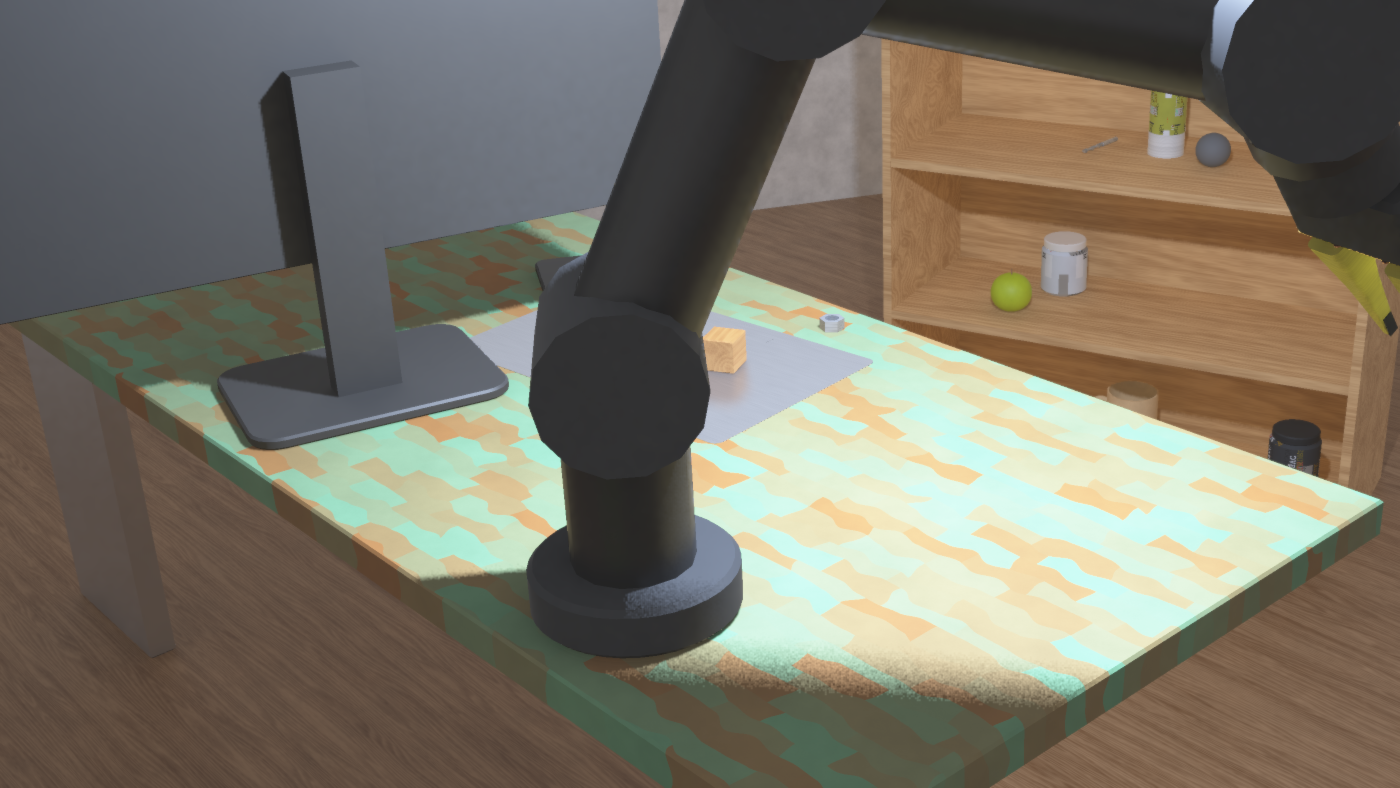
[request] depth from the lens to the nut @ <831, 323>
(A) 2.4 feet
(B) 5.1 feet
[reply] (B)
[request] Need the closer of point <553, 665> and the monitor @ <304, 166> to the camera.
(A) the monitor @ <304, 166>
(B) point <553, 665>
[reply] (B)
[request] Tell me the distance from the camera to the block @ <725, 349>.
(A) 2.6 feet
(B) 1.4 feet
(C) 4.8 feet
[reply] (C)
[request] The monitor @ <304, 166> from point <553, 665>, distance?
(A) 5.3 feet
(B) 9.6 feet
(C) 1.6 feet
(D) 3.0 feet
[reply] (C)
